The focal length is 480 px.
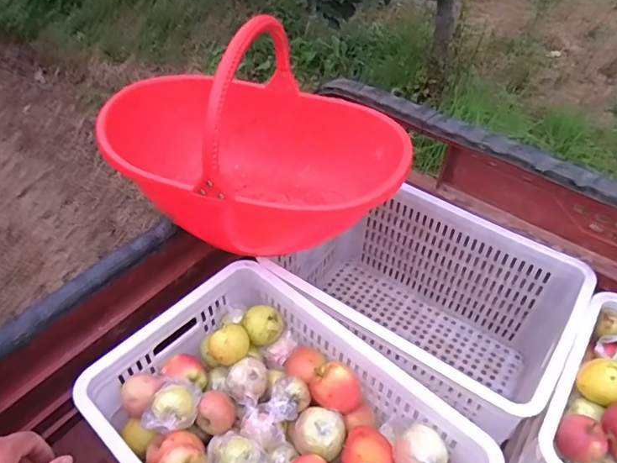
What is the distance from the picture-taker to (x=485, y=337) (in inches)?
42.79

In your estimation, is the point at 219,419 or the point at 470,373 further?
the point at 470,373

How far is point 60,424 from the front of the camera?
0.918 m

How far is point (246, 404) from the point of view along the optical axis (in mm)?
763

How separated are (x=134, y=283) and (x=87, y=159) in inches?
58.86

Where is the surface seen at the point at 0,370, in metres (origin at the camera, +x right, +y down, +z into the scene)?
(-0.485, 0.220, 0.753)

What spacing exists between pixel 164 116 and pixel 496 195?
2.146 ft

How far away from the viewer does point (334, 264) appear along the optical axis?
1.172 meters

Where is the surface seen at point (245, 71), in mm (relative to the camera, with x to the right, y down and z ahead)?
(-354, -894, 2714)

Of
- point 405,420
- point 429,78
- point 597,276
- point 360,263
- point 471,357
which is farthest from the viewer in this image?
point 429,78

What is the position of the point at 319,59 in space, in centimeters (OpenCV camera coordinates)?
(5.7, -94.5, 268.0)

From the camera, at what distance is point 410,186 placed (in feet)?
3.296

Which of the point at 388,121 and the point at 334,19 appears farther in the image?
the point at 334,19

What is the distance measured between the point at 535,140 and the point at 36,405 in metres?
2.121

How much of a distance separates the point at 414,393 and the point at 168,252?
51.9 cm

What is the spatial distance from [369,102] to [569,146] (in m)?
1.472

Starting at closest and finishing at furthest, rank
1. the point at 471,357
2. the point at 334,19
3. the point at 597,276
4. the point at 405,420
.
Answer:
the point at 405,420, the point at 597,276, the point at 471,357, the point at 334,19

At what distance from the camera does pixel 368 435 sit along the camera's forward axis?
703 millimetres

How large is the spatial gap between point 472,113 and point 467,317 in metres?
1.339

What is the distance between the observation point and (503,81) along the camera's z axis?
262.6cm

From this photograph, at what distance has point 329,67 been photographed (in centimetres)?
268.1

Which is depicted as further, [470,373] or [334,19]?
[334,19]

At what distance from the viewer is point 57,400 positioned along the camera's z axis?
89.1 cm
